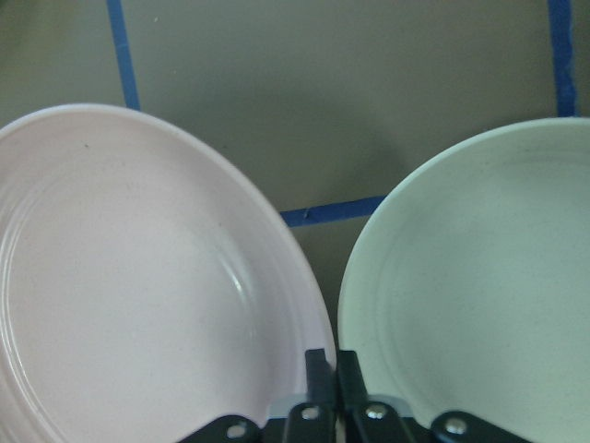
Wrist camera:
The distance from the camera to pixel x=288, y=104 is 25 cm.
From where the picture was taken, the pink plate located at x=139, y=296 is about 18 cm away.
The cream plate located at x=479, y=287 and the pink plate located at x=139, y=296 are 17 cm apart.
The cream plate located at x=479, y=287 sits 23 cm from the camera.
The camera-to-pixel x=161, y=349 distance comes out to 18 cm.
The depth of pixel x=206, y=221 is 17 cm.
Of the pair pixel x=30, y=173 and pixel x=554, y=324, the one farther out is pixel x=554, y=324.
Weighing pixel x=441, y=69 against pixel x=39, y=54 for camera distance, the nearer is pixel x=441, y=69.
